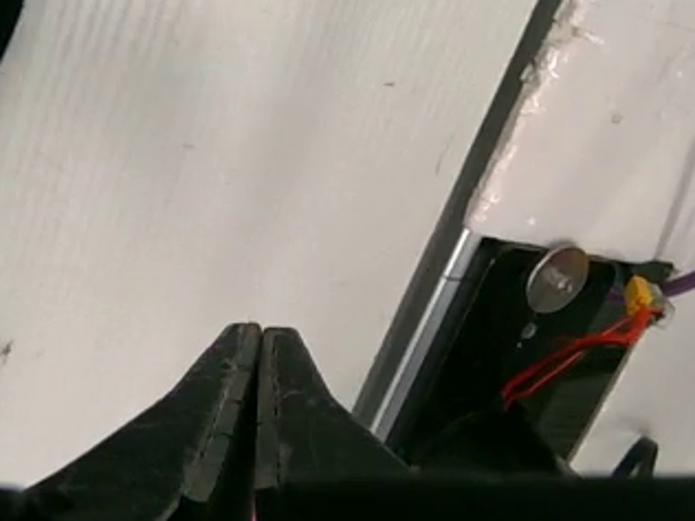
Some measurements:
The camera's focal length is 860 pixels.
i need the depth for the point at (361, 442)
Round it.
Somewhere near 9 cm.

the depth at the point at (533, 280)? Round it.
The point at (533, 280) sits about 35 cm away.

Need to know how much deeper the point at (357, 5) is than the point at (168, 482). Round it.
The point at (357, 5) sits 17 cm further back.

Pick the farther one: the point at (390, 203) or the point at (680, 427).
The more distant is the point at (680, 427).

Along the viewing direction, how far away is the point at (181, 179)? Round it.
About 25 cm from the camera.

